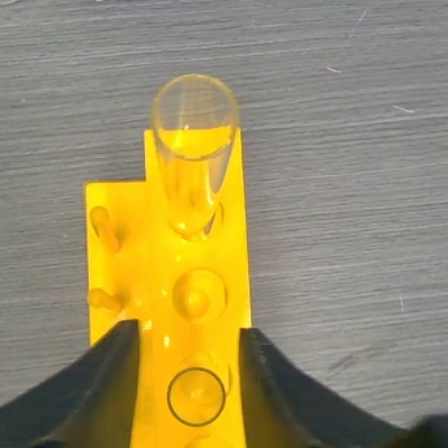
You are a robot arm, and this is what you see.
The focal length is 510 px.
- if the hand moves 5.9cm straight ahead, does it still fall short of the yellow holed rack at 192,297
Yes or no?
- no
